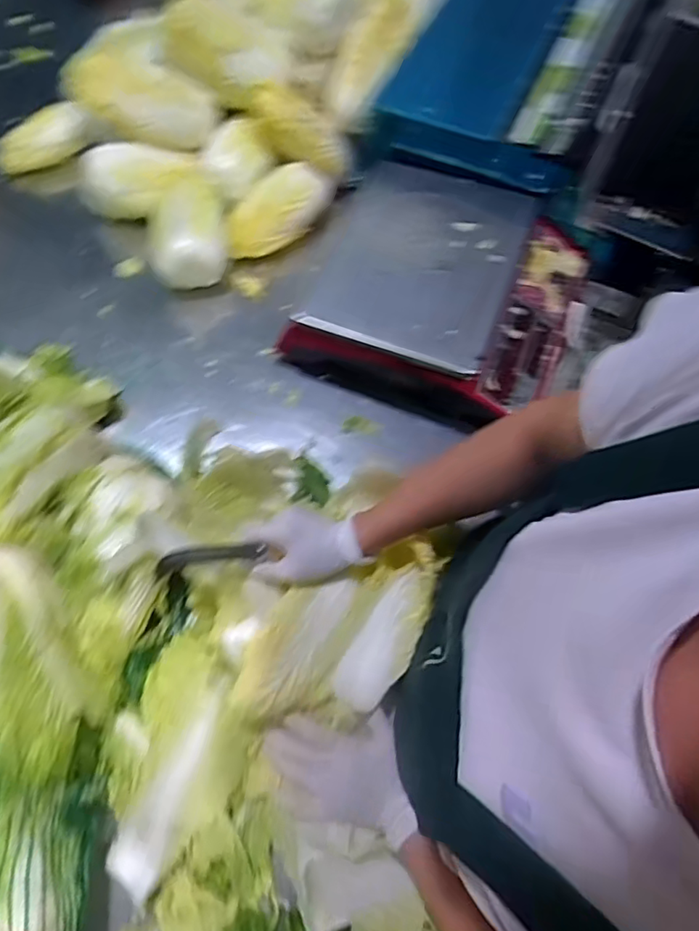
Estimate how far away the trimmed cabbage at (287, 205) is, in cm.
84.4
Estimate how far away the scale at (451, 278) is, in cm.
75.3
